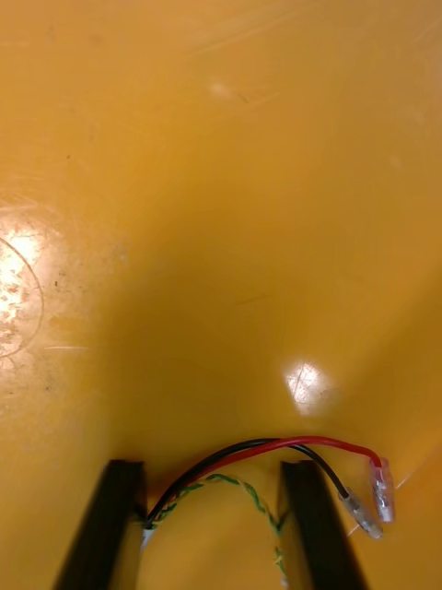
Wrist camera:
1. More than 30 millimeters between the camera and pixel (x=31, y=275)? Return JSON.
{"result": true}
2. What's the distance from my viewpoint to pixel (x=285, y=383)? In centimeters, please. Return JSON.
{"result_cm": 9.3}
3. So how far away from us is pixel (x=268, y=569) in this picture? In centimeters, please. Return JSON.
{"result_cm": 12.6}
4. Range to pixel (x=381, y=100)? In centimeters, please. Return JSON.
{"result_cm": 6.7}
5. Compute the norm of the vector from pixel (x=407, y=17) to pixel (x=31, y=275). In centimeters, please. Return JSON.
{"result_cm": 8.5}
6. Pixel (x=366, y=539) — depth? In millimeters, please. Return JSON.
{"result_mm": 118}
